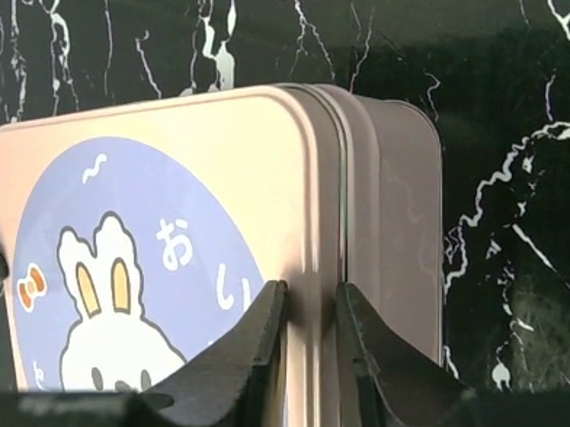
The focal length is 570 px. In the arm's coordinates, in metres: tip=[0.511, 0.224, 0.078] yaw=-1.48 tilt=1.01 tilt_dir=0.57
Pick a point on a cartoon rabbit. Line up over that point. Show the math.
Cartoon rabbit: at (117, 350)
Spot straight below the gripper: (311, 296)
Error right in the image ~ -0.087 m
Error up in the image ~ -0.026 m
Image right, in the arm's axes = (cos(yaw), sin(yaw)) = (cos(-1.48), sin(-1.48)) = (0.091, -0.996)
Image up, in the arm's axes = (-sin(yaw), cos(yaw)) = (0.996, 0.091)
Move = error right * image right + error up * image up = -0.087 * (0.091, -0.996) + (-0.026) * (0.996, 0.091) = (-0.034, 0.084) m
Goal = tip + move = (0.511, 0.224) + (-0.034, 0.084) = (0.477, 0.308) m
Distance to move = sqrt((-0.034)**2 + 0.084**2) = 0.091 m
Lined up before the move (within 0.02 m)? 0.091 >= 0.02, so no
